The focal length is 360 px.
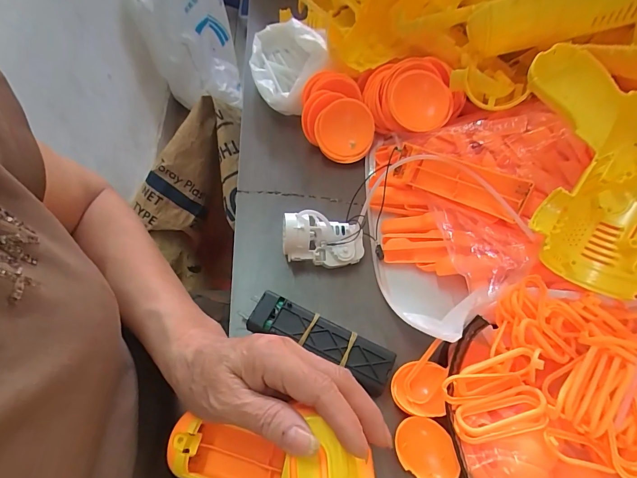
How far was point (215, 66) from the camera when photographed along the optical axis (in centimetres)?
150.6

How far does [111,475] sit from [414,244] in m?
0.26

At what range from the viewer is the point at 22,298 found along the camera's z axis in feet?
0.55

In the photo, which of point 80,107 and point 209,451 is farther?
point 80,107

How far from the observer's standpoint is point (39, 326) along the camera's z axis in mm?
171

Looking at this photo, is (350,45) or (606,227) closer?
(606,227)

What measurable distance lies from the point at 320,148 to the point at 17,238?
0.26 metres

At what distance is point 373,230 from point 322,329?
4.29 inches

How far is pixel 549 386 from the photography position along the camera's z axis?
23.2 cm

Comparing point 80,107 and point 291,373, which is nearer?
point 291,373

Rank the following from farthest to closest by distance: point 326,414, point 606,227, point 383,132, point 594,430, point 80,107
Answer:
point 80,107 > point 383,132 > point 606,227 > point 594,430 > point 326,414

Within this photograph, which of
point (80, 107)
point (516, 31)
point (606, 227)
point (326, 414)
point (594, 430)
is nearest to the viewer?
point (326, 414)

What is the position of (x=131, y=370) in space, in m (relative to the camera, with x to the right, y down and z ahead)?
(-0.124, 0.087, 0.238)

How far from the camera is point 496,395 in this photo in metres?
0.23

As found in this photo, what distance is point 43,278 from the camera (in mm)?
181

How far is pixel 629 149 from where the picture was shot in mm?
256

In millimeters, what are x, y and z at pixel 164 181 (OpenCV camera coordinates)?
(-280, -105, 656)

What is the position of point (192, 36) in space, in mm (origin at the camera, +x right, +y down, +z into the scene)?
(-451, -726, 1293)

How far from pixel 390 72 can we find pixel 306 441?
1.083 feet

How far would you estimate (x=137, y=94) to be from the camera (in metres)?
1.08

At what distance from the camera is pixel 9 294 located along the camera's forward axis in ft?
0.54

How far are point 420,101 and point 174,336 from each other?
291mm

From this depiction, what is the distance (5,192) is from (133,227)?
0.12 m
